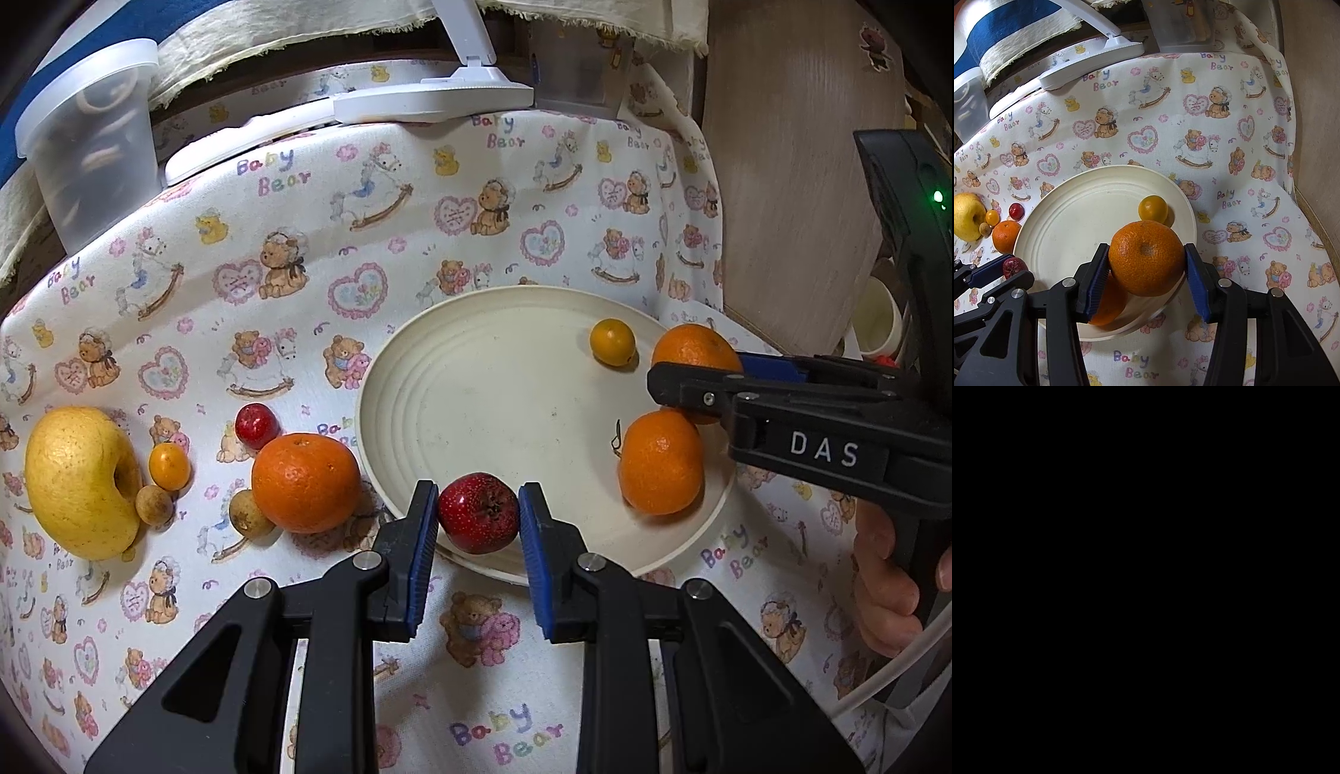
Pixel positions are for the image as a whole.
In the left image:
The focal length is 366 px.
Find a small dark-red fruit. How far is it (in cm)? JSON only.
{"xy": [479, 513], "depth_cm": 10.4}
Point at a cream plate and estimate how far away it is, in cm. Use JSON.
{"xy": [477, 381], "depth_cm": 21.0}
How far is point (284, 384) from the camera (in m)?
0.201
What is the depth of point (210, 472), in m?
0.174
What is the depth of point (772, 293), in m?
0.249
